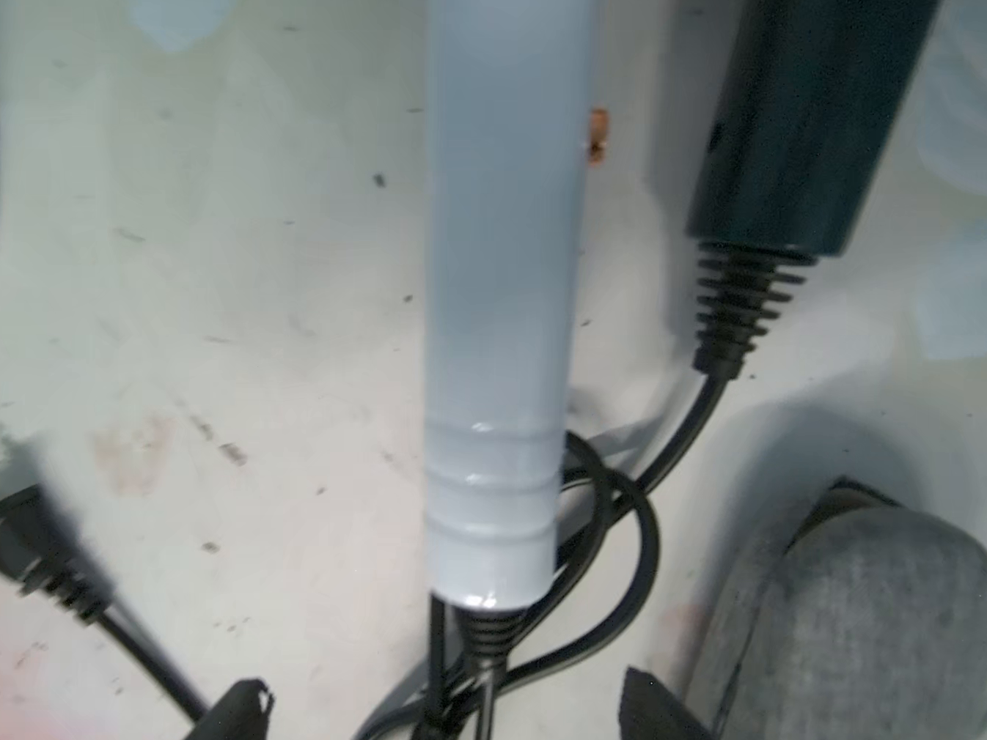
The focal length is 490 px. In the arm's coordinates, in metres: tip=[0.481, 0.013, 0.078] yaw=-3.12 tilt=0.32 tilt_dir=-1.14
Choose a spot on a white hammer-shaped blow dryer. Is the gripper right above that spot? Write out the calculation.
White hammer-shaped blow dryer: pixel (498, 302)
Where the gripper would land: (443, 619)
Gap right in the picture ≈ 0.012 m
Gap up in the picture ≈ 0.070 m
Picture right, in the arm's axes = (cos(yaw), sin(yaw)) = (cos(-3.12), sin(-3.12)) = (-1.000, -0.022)
Picture up, in the arm's axes = (-sin(yaw), cos(yaw)) = (0.022, -1.000)
Move = gap right × picture right + gap up × picture up = 0.012 × (-1.000, -0.022) + 0.070 × (0.022, -1.000) = (-0.010, -0.070) m
Goal = tip + move = (0.481, 0.013) + (-0.010, -0.070) = (0.471, -0.057) m
Length of the move = √((-0.010)² + (-0.070)²) = 0.071 m
Lined up (within 0.02 m)? 0.071 ≥ 0.02, so no
